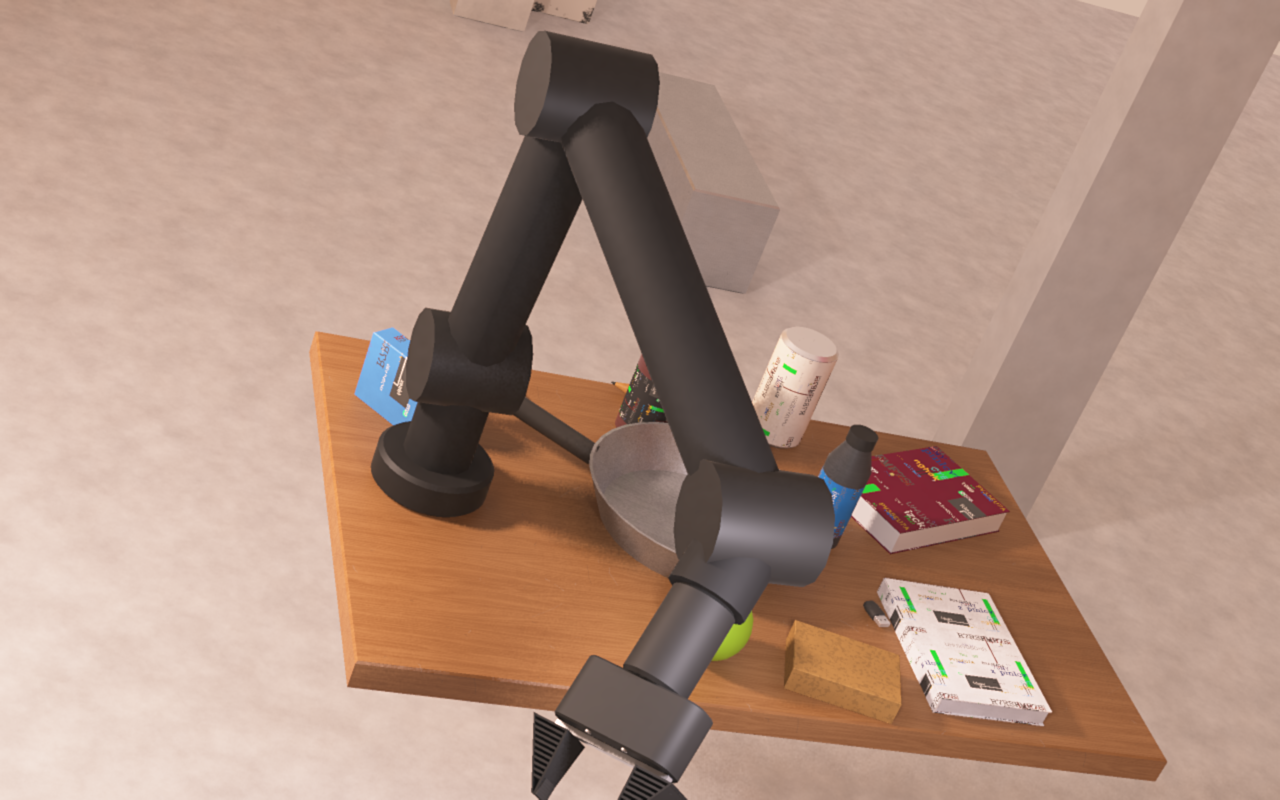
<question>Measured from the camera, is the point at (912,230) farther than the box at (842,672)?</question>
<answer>Yes</answer>
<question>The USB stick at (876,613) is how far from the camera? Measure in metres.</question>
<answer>1.93 metres</answer>
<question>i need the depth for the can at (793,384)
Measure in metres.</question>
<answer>2.11 metres</answer>
